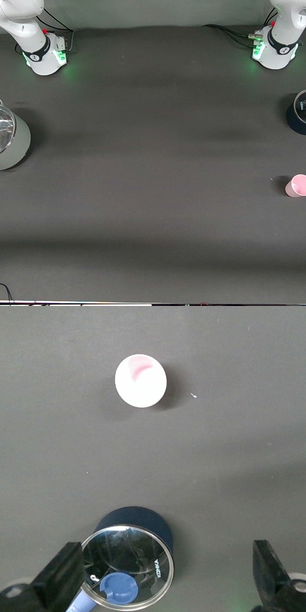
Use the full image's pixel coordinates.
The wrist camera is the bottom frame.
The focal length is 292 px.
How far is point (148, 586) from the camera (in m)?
0.523
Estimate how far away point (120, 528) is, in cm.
49.0
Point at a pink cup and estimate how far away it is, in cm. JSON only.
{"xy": [140, 380], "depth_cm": 50.1}
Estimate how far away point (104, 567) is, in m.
0.523
